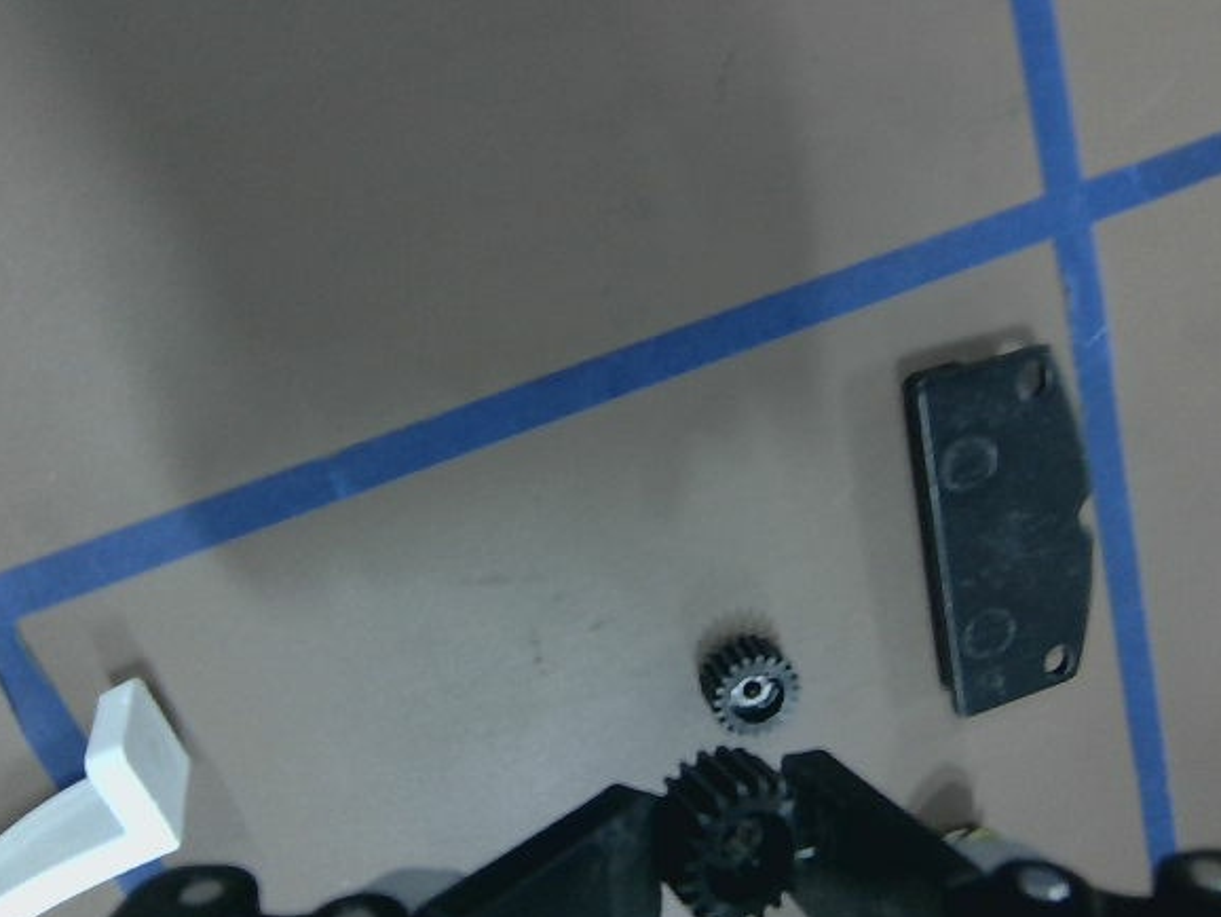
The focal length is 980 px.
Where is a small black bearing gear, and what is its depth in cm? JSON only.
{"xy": [748, 681], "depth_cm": 22.6}
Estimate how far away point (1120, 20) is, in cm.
21.2
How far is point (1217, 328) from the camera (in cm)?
24.1
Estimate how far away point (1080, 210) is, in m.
0.22
